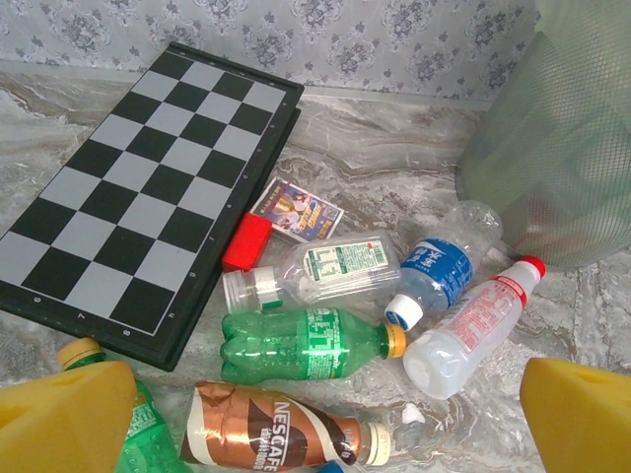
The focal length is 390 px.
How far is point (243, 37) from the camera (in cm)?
50.0
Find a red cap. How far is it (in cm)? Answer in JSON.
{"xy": [535, 261], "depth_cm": 42.6}
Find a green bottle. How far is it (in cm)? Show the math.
Position in the image: (308, 344)
Opposite edges: (221, 349), (405, 339)
Size in pixels = √((405 - 221)² + (349 - 339)²) = 184 px
True size ≈ 15.9 cm
Distance = focal length · true size / size in pixels = 390 · 15.9 / 184 = 33.7 cm
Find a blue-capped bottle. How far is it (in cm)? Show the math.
Position in the image: (437, 270)
Opposite edges: (415, 245), (467, 285)
Size in pixels = √((467 - 415)² + (285 - 245)²) = 66 px
True size ≈ 6.2 cm
Distance = focal length · true size / size in pixels = 390 · 6.2 / 66 = 36.6 cm
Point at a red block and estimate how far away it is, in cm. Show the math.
Position in the image: (242, 255)
Opposite edges: (233, 238), (260, 252)
Size in pixels = √((260 - 233)² + (252 - 238)²) = 30 px
True size ≈ 3.0 cm
Distance = focal length · true size / size in pixels = 390 · 3.0 / 30 = 39.0 cm
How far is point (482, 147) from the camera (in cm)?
43.4
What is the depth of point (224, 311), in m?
0.375
